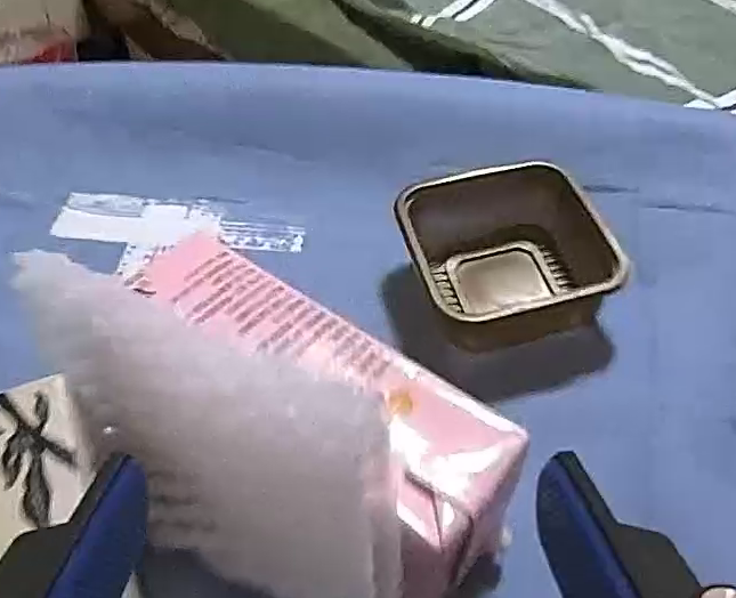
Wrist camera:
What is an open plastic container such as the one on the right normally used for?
Holding food or small items.
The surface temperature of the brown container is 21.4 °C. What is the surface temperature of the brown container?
21.4 °C.
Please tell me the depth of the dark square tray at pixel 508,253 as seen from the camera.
0.268 m.
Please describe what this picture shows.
The picture shows a blue surface holding a pink package partly covered by a translucent white sheet, an empty brown container, and a pale object with black markings, with the two jaws of a gripper in the foreground.
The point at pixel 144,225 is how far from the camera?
0.300 m.
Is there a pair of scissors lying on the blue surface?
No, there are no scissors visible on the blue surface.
